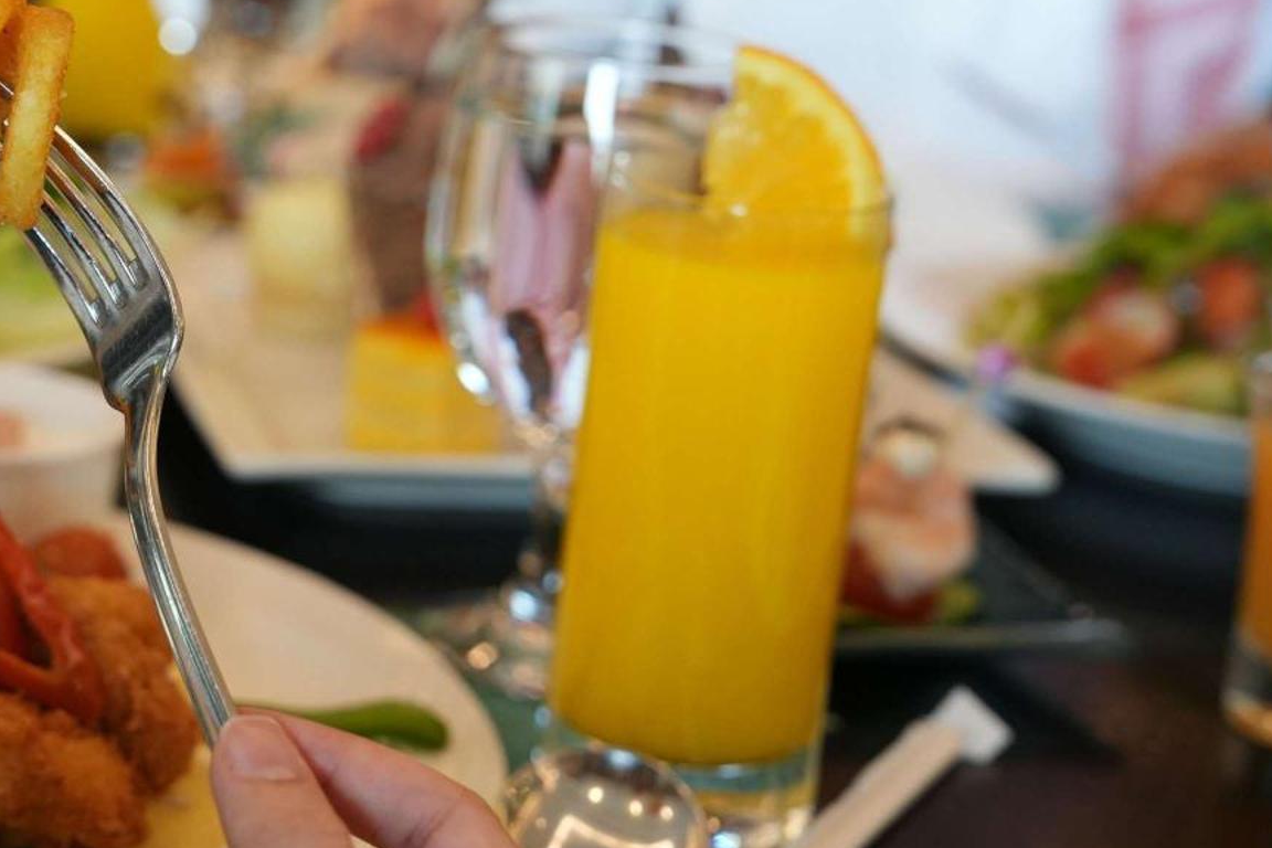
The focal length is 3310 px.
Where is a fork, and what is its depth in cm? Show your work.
Position in the image: (127, 372)
Opposite edges: (65, 134), (211, 739)
Apparent size = √((211 − 65)² + (739 − 134)²) = 622 px
Physical size ≈ 11.3 cm
Depth = focal length × physical size ÷ apparent size = 3310 × 11.3 ÷ 622 = 60.1 cm
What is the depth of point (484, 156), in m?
0.771
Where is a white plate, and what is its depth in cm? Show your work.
Position in the image: (308, 412)
Opposite edges: (176, 385), (1057, 472)
Apparent size = √((1057 − 176)² + (472 − 385)²) = 885 px
Physical size ≈ 25.2 cm
Depth = focal length × physical size ÷ apparent size = 3310 × 25.2 ÷ 885 = 94.3 cm
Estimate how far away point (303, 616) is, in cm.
78.6
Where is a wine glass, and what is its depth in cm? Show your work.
Position in the image: (544, 257)
Opposite edges: (485, 675), (578, 19)
Apparent size = √((578 − 485)² + (675 − 19)²) = 663 px
Physical size ≈ 15.4 cm
Depth = focal length × physical size ÷ apparent size = 3310 × 15.4 ÷ 663 = 76.9 cm
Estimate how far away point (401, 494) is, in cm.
90.1
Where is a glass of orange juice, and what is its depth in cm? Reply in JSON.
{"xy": [723, 445], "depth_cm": 69.8}
